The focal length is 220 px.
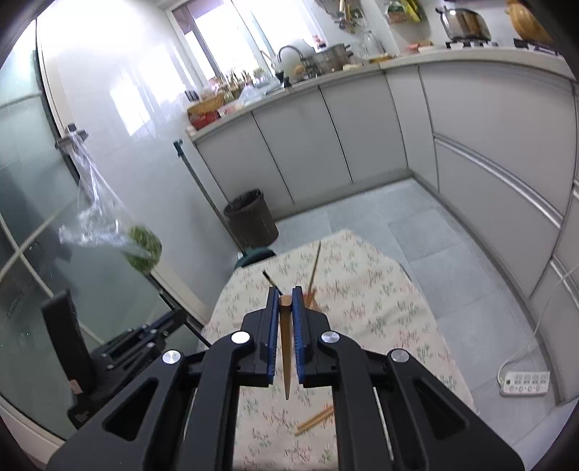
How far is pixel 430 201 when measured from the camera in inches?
41.98

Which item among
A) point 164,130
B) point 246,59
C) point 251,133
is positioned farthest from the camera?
point 246,59

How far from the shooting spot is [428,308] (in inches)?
16.21

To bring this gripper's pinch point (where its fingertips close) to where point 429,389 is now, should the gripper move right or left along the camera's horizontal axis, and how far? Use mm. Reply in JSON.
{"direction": "right", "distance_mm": 43}

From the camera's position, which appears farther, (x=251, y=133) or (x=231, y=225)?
(x=231, y=225)

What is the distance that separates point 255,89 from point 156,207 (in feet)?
2.796

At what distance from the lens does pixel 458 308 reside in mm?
587

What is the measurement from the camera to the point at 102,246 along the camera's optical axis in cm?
42.6

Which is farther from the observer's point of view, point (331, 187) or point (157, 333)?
point (331, 187)

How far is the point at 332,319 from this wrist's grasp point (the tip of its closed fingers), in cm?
43.4

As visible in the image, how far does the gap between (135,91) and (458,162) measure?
4.985 ft

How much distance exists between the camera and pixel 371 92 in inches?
39.41

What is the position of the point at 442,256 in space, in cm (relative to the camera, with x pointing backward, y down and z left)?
(-77.8, 7.2, -67.0)

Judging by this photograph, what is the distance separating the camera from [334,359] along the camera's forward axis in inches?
2.70

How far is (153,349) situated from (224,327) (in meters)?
0.521

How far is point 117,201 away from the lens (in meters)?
0.397

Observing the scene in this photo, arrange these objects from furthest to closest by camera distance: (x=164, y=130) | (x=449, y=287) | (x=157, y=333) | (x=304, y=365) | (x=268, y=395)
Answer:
1. (x=164, y=130)
2. (x=449, y=287)
3. (x=268, y=395)
4. (x=157, y=333)
5. (x=304, y=365)

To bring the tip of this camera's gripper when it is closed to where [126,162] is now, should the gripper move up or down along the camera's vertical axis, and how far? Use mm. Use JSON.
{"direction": "up", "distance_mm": 336}

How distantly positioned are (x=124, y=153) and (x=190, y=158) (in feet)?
1.672

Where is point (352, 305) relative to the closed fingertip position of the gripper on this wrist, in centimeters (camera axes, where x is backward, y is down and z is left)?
(-39.1, 12.8, -16.5)

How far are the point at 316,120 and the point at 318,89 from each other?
187mm

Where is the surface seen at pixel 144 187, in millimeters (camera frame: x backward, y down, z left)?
(-749, -210, 568)

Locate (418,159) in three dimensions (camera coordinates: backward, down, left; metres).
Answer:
(-1.067, -0.464, -0.767)

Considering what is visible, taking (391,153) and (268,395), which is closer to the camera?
(268,395)

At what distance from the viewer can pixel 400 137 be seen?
3.769 ft

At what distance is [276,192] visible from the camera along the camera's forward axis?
1.418 m

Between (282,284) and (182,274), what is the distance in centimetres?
45.6
